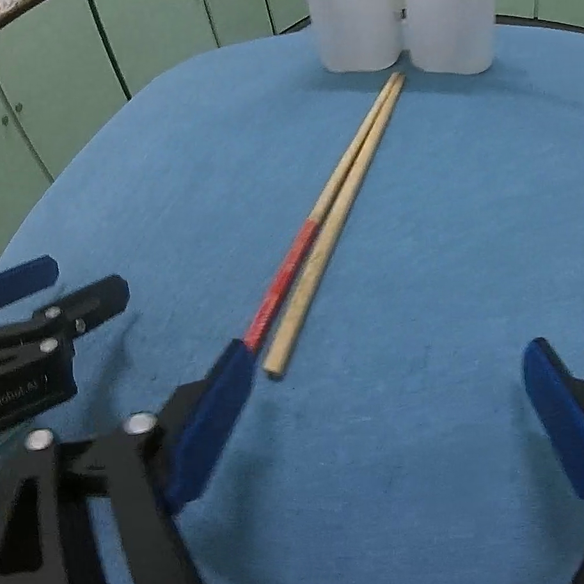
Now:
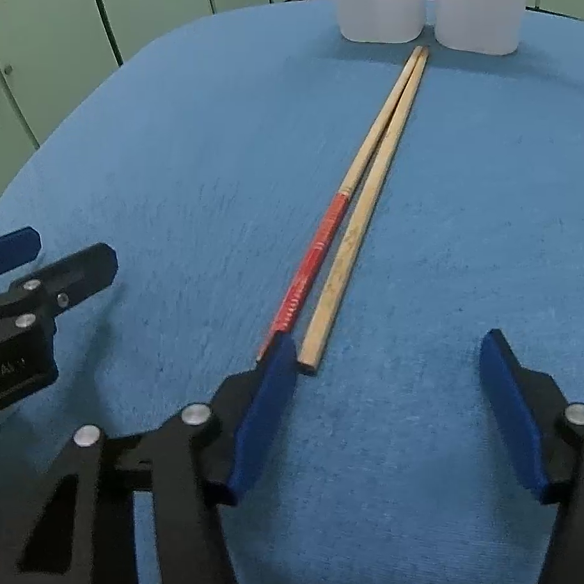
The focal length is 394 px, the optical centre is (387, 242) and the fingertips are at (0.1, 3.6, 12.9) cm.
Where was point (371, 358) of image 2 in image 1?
[331, 365]
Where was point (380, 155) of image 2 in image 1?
[350, 181]
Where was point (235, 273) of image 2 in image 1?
[218, 293]
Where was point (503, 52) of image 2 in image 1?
[477, 70]
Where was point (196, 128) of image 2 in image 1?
[188, 164]
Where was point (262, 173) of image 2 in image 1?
[244, 204]
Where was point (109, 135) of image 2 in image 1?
[113, 172]
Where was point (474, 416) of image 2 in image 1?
[422, 417]
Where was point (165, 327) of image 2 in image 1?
[158, 343]
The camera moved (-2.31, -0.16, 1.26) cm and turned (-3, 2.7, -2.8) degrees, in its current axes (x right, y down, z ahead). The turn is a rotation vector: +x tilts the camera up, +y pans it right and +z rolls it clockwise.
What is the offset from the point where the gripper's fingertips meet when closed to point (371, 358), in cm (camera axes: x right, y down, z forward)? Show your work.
In image 1: (331, 365)
Lens distortion: small
With the camera's turn undone = (331, 365) rotated by (3, -2.7, 2.8) degrees = (307, 340)
Disparity in x = 307 - 371 = -64 px
Pixels from centre = 307 - 387 = -80 px
Depth = (focal length · move right - pixels from centre · move ahead) / disparity = (394 · (-2.31) - (-80) · 1.26) / (-64) = (-910.14 - (-100.8)) / (-64) = -809.34 / (-64) = 12.6 cm
Right of the camera = (x - centre x) · depth / focal length = (371 - 387) · 12.6 / 394 = -0.5 cm
Down from the camera = (y - centre y) · depth / focal length = (358 - 242) · 12.6 / 394 = 3.7 cm
From the fingertips = (right, down, depth) - fingertips = (-0.5, 3.7, 12.6) - (0.1, 3.6, 12.9) = (-0.6, 0.1, -0.3) cm
Between the fingers? yes
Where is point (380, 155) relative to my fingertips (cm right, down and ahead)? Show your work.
In image 1: (350, 181)
Lens distortion: small
With the camera's turn undone = (350, 181) rotated by (3, -2.7, 2.8) degrees = (334, 157)
Disparity in x = 334 - 380 = -46 px
Pixels from centre = 334 - 387 = -53 px
Depth = (focal length · move right - pixels from centre · move ahead) / disparity = (394 · (-2.31) - (-53) · 1.26) / (-46) = (-910.14 - (-66.78)) / (-46) = -843.36 / (-46) = 18.3 cm
Right of the camera = (x - centre x) · depth / focal length = (380 - 387) · 18.3 / 394 = -0.3 cm
Down from the camera = (y - centre y) · depth / focal length = (155 - 242) · 18.3 / 394 = -4.0 cm
From the fingertips = (right, down, depth) - fingertips = (-0.3, -4.0, 18.3) - (0.1, 3.6, 12.9) = (-0.4, -7.6, 5.4) cm
Between the fingers? no
